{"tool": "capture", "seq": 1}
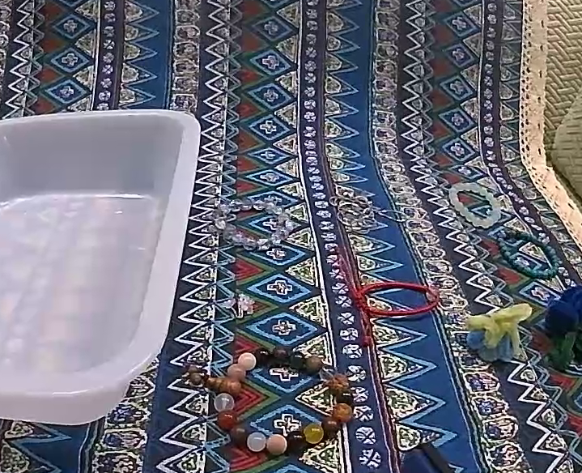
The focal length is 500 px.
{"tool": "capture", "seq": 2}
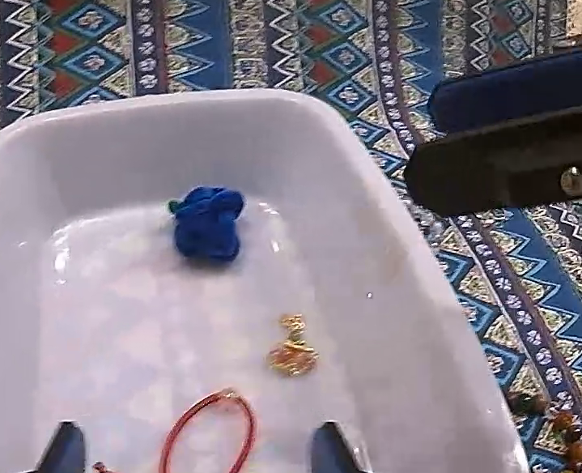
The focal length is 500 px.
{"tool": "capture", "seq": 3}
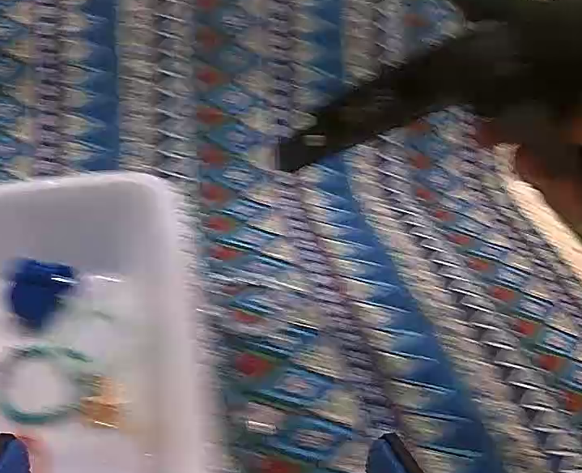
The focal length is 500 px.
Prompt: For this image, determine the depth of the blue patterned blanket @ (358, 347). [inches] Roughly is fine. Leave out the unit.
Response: 12

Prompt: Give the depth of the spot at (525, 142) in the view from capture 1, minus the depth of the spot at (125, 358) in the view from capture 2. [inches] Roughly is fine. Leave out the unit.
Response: 12

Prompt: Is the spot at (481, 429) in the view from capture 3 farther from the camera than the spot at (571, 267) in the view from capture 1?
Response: no

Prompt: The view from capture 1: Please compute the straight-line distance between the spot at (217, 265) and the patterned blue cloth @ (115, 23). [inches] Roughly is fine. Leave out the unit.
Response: 12

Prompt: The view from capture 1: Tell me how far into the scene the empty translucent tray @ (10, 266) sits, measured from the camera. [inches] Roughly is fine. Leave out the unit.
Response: 13

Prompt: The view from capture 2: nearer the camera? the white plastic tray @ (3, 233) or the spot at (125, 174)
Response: white plastic tray @ (3, 233)

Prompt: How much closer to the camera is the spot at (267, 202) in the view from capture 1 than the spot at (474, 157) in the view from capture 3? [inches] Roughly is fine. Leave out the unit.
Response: 4

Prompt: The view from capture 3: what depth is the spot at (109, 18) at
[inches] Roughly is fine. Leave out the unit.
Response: 16

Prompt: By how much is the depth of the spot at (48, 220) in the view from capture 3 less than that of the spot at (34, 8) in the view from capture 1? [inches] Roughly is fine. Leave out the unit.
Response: 5

